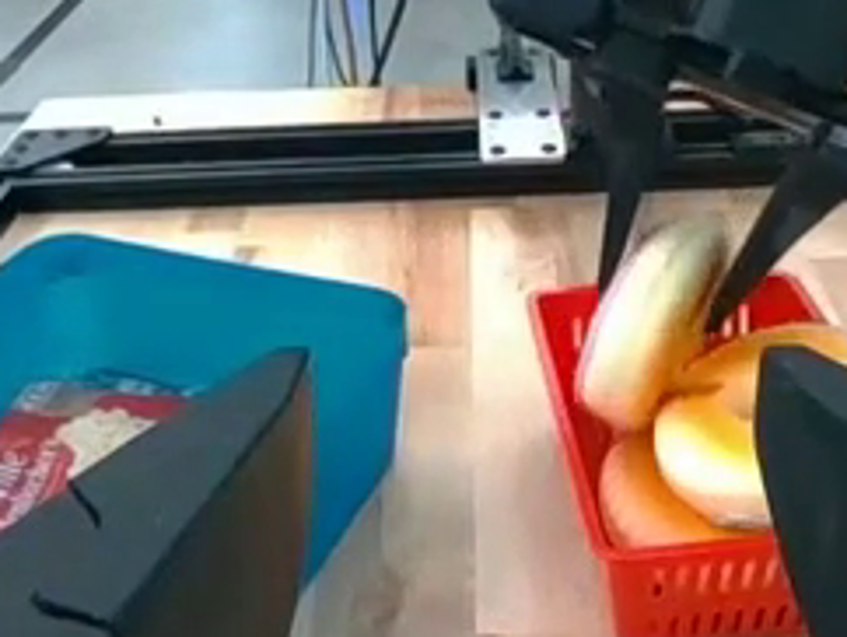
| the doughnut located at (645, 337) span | 8.4cm. |
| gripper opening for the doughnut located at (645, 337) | 3.8cm. |
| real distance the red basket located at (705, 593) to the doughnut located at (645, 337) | 9.1cm. |
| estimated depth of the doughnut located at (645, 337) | 40.8cm. |
